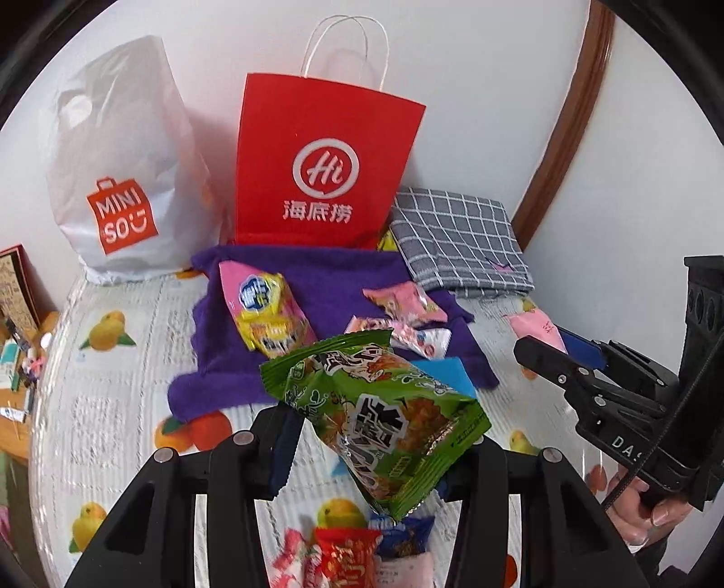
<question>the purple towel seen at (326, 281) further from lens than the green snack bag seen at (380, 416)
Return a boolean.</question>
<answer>true</answer>
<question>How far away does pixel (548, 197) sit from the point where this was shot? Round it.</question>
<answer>57cm</answer>
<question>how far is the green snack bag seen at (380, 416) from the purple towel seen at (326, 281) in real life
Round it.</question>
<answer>33cm</answer>
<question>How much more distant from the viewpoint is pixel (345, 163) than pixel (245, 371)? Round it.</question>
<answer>6cm</answer>
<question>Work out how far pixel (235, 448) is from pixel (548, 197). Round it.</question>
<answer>82cm</answer>
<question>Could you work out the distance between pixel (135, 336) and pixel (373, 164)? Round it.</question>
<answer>37cm</answer>
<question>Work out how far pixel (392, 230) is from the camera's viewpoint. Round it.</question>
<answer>45cm</answer>
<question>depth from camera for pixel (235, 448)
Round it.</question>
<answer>7cm</answer>
